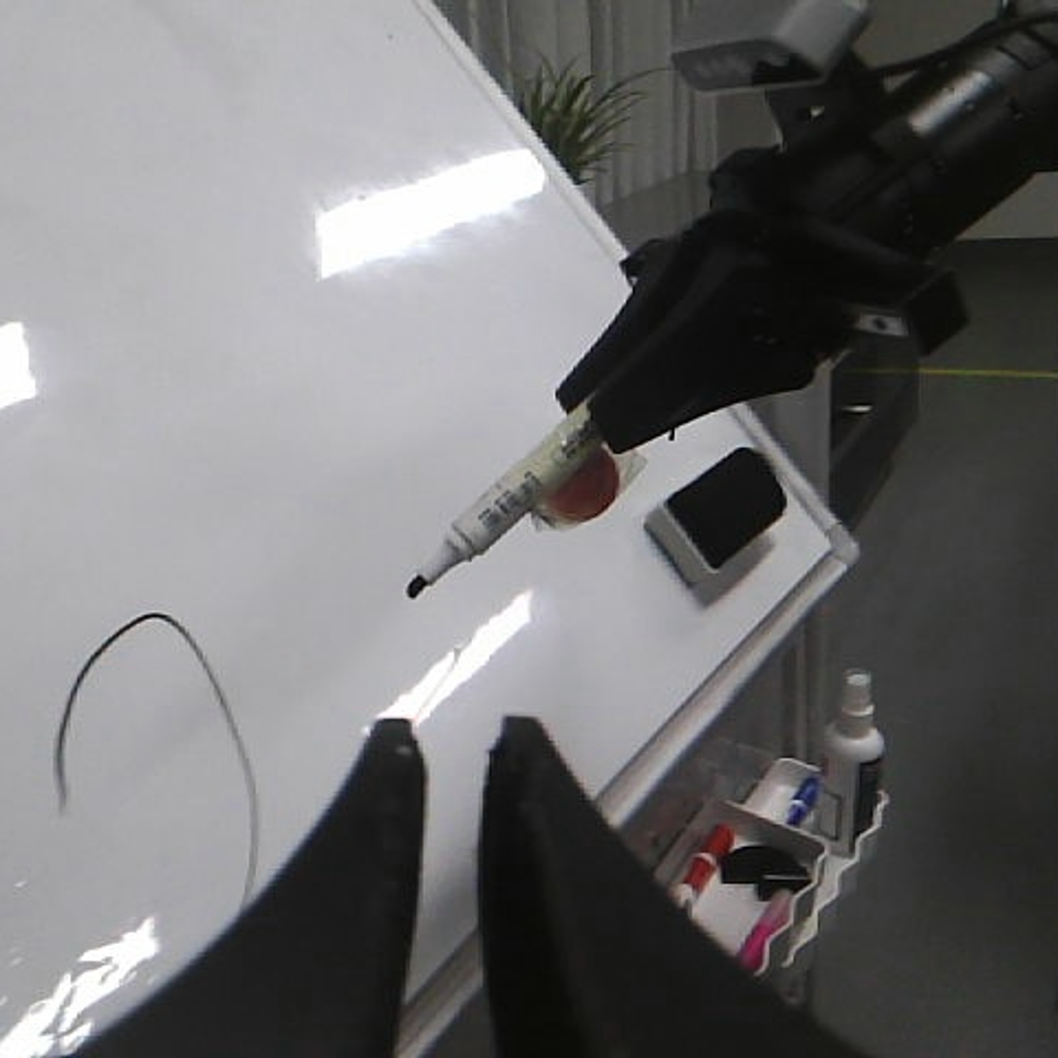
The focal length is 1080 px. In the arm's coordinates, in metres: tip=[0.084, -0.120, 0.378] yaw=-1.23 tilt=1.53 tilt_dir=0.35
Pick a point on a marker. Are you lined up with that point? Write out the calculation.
Marker: pixel (574, 441)
Going straight down, the gripper lands at: (451, 794)
Error right in the picture ~ 0.034 m
Error up in the picture ~ 0.240 m
Picture right, in the arm's axes = (cos(yaw), sin(yaw)) = (cos(-1.23), sin(-1.23)) = (0.334, -0.942)
Picture up, in the arm's axes = (-sin(yaw), cos(yaw)) = (0.942, 0.334)
Move = error right * picture right + error up * picture up = 0.034 * (0.334, -0.942) + 0.240 * (0.942, 0.334) = (0.237, 0.048) m
New position = tip + move = (0.084, -0.120) + (0.237, 0.048) = (0.321, -0.072) m
Distance to move = sqrt(0.237**2 + 0.048**2) = 0.242 m
Lined up (within 0.02 m)? 0.242 >= 0.02, so no
